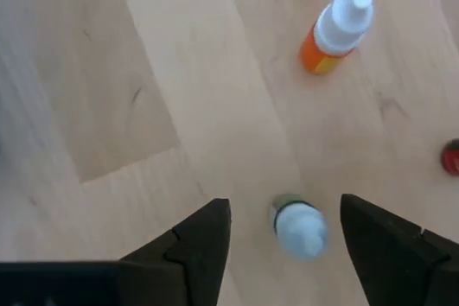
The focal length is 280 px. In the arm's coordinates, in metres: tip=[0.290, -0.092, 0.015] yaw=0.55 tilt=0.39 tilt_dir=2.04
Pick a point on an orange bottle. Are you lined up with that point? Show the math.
Orange bottle: pixel (333, 35)
Spot straight below the gripper: (288, 203)
Gap right in the picture ≈ 0.015 m
Gap up in the picture ≈ 0.062 m
Picture right, in the arm's axes = (cos(yaw), sin(yaw)) = (cos(0.55), sin(0.55)) = (0.853, 0.523)
Picture up, in the arm's axes = (-sin(yaw), cos(yaw)) = (-0.523, 0.853)
Move = gap right × picture right + gap up × picture up = 0.015 × (0.853, 0.523) + 0.062 × (-0.523, 0.853) = (-0.020, 0.061) m
Goal = tip + move = (0.290, -0.092) + (-0.020, 0.061) = (0.270, -0.031) m
Length of the move = √((-0.020)² + 0.061²) = 0.064 m
Lined up (within 0.02 m)? 0.064 ≥ 0.02, so no
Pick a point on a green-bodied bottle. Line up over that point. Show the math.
Green-bodied bottle: pixel (301, 229)
Spot straight below the gripper: (288, 203)
Gap right in the picture ≈ 0.003 m
Gap up in the picture ≈ -0.008 m
Picture right, in the arm's axes = (cos(yaw), sin(yaw)) = (cos(0.55), sin(0.55)) = (0.853, 0.523)
Picture up, in the arm's axes = (-sin(yaw), cos(yaw)) = (-0.523, 0.853)
Move = gap right × picture right + gap up × picture up = 0.003 × (0.853, 0.523) + (-0.008) × (-0.523, 0.853) = (0.007, -0.005) m
Goal = tip + move = (0.290, -0.092) + (0.007, -0.005) = (0.297, -0.097) m
Length of the move = √(0.007² + (-0.005)²) = 0.009 m
Lined up before the move (within 0.02 m)? 0.009 < 0.02, so yes
